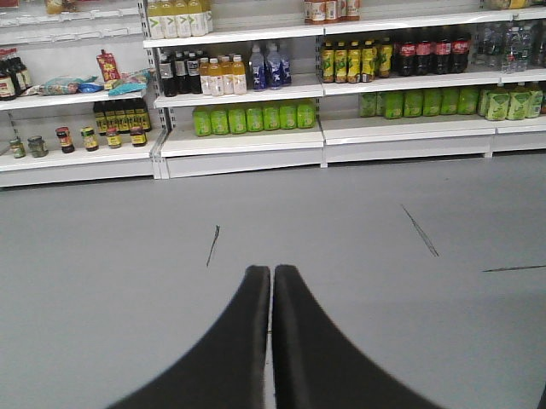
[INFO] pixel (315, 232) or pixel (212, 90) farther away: Pixel (212, 90).
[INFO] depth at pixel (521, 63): 2.23 metres.
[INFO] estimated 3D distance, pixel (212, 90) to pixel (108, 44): 0.74 metres.
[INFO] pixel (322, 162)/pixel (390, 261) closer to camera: Pixel (390, 261).
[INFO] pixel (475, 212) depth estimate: 1.84 metres.
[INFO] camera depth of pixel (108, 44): 2.46 metres.
